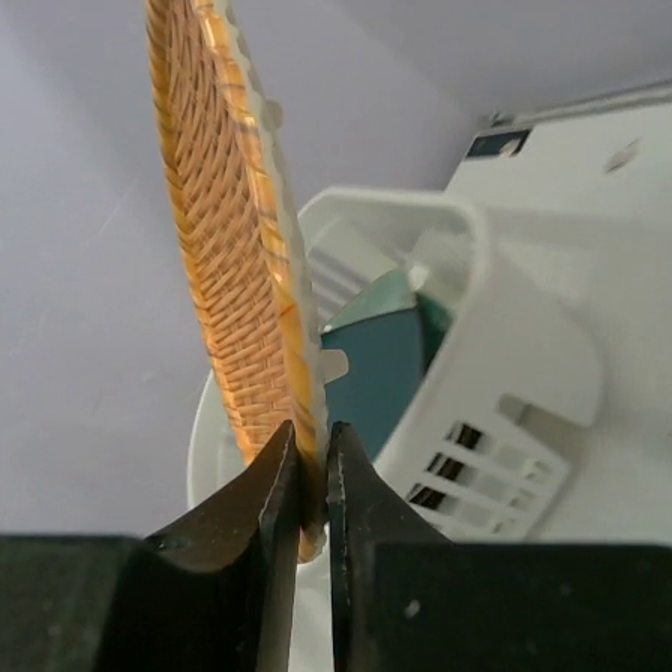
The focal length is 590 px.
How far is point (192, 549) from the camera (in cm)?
7.0
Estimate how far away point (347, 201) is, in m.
0.559
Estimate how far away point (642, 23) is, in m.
0.488
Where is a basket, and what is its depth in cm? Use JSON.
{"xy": [465, 456], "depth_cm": 33.0}
